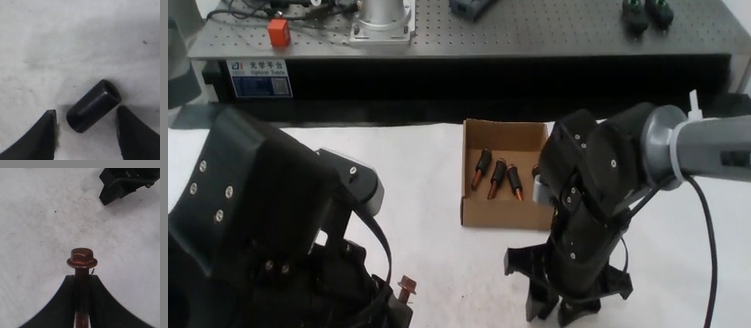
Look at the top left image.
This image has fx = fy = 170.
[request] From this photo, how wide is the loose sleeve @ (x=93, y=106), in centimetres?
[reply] 1.7 cm
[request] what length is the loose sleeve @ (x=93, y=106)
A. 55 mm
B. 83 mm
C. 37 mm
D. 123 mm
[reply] C
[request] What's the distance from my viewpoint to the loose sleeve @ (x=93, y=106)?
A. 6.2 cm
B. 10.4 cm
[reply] B
